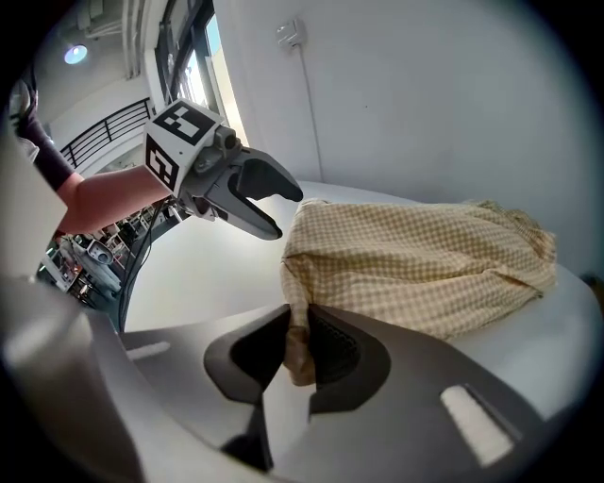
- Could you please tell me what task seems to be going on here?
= Two grippers seem to be being used to fold or spread out a piece of fabric on a table.
- Check whether the distance from the camera to the surface at [257, 189] is below 10 cm.
= no
- Please tell me whether the surface at [274, 193] or the surface at [209, 164] is farther from the camera.
= surface at [274, 193]
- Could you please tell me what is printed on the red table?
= The table is white, not red, and no print is visible on it.
- Camera-to-cloth at [299, 324] range (centimetres)?
= 9.4
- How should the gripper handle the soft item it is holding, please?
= Pinch its edge gently and move it slowly.
- Check whether the distance from the camera to the surface at [234, 182] exceeds 24 cm.
= no
